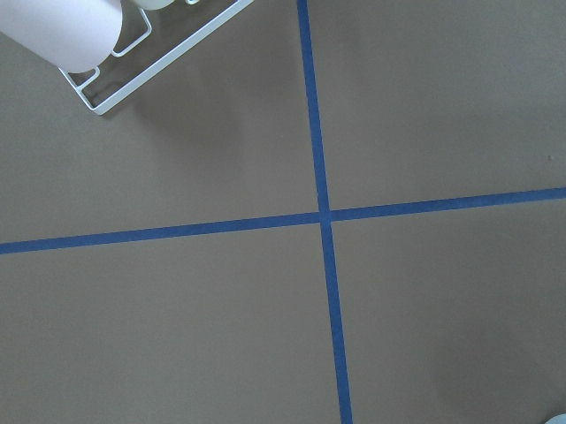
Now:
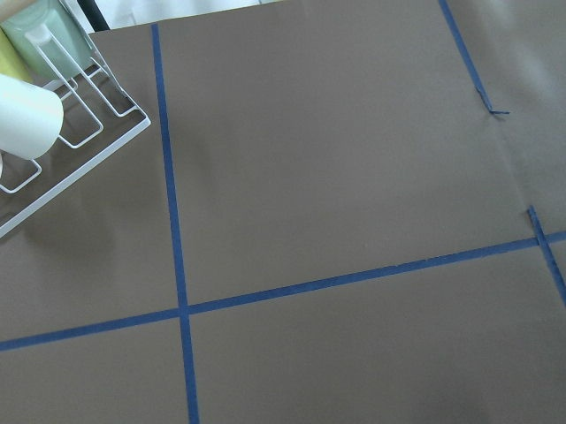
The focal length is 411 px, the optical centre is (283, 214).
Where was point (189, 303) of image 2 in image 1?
[331, 208]
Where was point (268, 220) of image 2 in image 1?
[431, 115]
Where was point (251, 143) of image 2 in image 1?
[414, 12]
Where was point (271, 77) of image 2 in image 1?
out of view
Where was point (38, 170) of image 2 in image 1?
[148, 29]
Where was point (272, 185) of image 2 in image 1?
[439, 71]
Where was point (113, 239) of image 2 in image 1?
[240, 124]
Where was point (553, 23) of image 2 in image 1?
out of view
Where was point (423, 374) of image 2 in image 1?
out of view
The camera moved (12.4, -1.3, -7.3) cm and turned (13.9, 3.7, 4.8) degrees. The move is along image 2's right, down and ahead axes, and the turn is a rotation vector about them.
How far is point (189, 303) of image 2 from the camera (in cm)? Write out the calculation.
In image 1: (331, 208)
Lens distortion: small
Corrected for the turn = (331, 208) rotated by (-13.9, -3.7, -4.8) degrees = (309, 306)
Parallax in x = 309 - 189 = 120 px
Pixels from centre = 309 - 283 = 26 px
Depth = (focal length * move right - pixels from centre * move ahead) / parallax = (411 * 12.4 - 26 * (-7.3)) / 120 = (5096.4 - (-189.8)) / 120 = 5286.2 / 120 = 44.1 cm
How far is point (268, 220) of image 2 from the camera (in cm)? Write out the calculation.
In image 1: (431, 115)
Lens distortion: small
Corrected for the turn = (431, 115) rotated by (-13.9, -3.7, -4.8) degrees = (393, 207)
Parallax in x = 393 - 268 = 125 px
Pixels from centre = 393 - 283 = 110 px
Depth = (focal length * move right - pixels from centre * move ahead) / parallax = (411 * 12.4 - 110 * (-7.3)) / 125 = (5096.4 - (-803)) / 125 = 5899.4 / 125 = 47.2 cm
